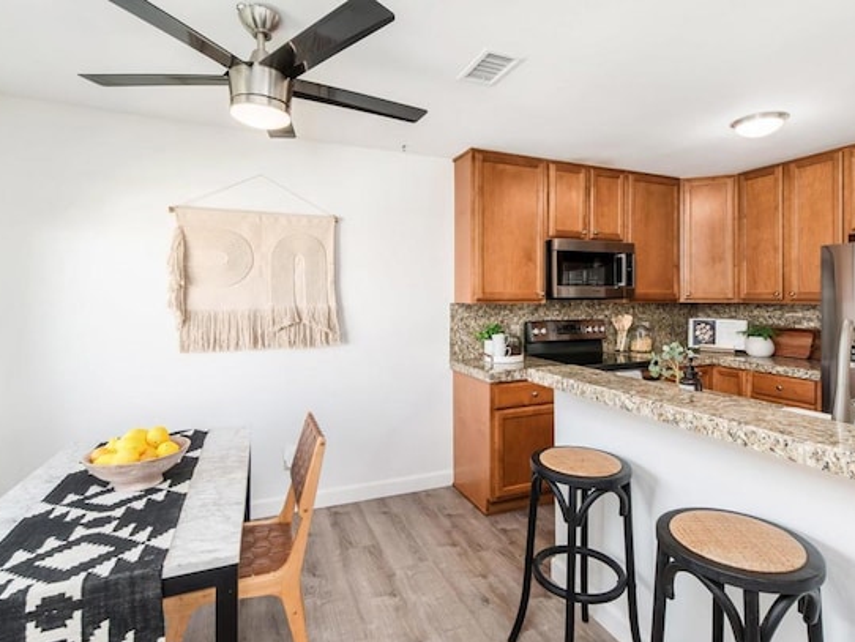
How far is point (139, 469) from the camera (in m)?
1.506
